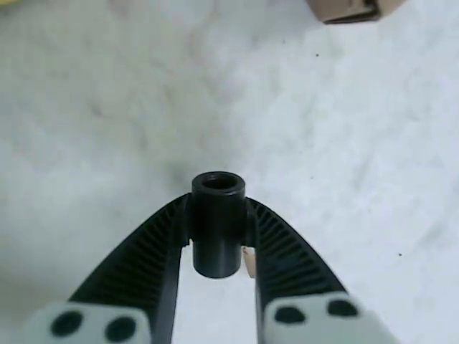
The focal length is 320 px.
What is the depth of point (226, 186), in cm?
12.9
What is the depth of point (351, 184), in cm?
15.8
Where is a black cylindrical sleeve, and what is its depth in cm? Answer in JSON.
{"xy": [216, 233], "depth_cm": 12.2}
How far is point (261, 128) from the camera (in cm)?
14.7
